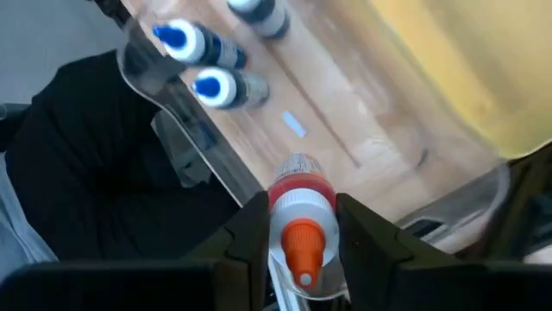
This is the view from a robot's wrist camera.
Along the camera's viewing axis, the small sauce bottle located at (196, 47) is 204 mm out.
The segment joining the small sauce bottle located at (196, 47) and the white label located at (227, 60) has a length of 49 mm.
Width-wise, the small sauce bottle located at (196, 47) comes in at 31 mm.
